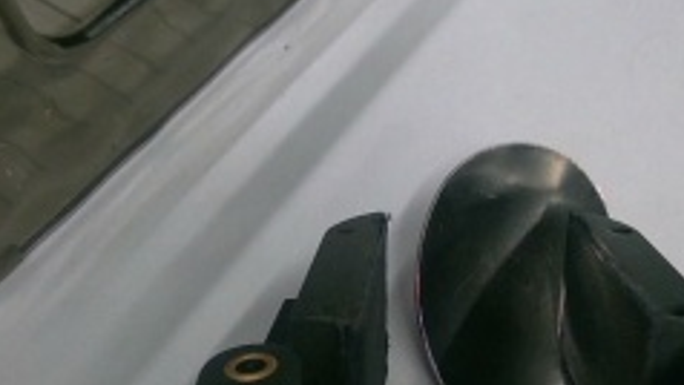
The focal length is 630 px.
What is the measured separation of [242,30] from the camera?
0.461 ft

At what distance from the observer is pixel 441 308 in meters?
0.096

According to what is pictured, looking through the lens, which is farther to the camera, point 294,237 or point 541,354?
point 294,237

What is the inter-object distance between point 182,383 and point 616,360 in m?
0.071

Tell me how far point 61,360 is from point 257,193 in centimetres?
4.5

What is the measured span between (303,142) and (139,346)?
51mm

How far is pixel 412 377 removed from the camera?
9.4 centimetres

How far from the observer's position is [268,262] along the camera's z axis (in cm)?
12.0

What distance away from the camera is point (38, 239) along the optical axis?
0.120m

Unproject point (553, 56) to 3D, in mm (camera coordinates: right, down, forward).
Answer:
(52, -33, 149)

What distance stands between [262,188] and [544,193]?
0.182 feet

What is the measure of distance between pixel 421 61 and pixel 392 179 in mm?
34

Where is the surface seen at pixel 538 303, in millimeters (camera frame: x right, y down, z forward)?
(31, 17, 95)

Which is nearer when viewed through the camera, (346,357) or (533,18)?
(346,357)

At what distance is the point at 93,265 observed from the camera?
0.120 metres

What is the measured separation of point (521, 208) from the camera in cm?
10.4

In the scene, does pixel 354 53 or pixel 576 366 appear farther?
pixel 354 53

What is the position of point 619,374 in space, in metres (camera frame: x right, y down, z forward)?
(0.034, 0.022, 0.072)

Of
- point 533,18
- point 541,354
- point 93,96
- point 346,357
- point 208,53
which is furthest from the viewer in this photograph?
point 533,18

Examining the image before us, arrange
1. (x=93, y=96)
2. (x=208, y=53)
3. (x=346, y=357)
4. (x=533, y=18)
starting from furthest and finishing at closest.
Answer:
1. (x=533, y=18)
2. (x=208, y=53)
3. (x=93, y=96)
4. (x=346, y=357)

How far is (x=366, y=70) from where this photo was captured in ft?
0.475

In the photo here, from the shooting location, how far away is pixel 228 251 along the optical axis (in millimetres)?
121
